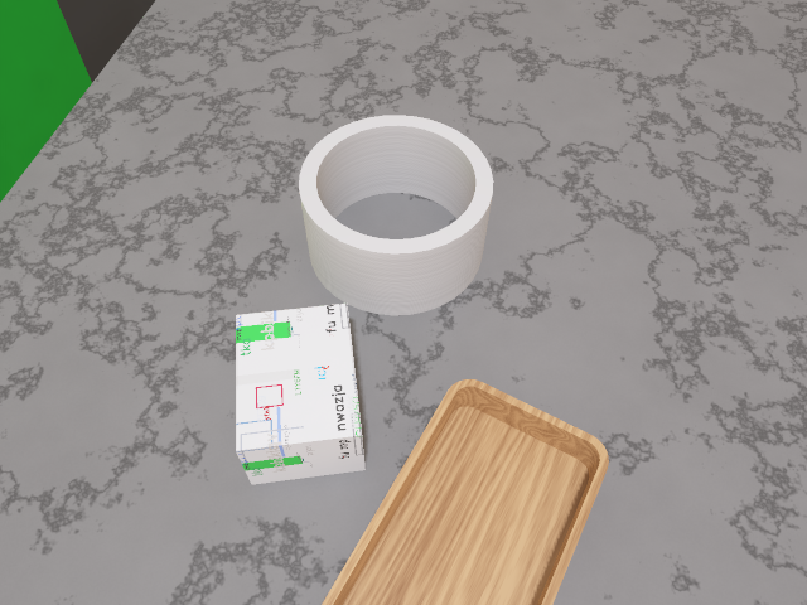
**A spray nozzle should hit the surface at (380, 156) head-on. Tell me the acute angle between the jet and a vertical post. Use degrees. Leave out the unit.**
90

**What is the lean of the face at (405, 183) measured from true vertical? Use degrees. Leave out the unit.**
0

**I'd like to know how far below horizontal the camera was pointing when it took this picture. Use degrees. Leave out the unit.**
55

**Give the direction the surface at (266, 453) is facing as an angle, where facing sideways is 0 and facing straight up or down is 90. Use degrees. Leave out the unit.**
1

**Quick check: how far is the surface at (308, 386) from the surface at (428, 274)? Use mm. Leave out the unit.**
80

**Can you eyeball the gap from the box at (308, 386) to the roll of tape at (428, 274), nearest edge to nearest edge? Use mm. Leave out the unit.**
22

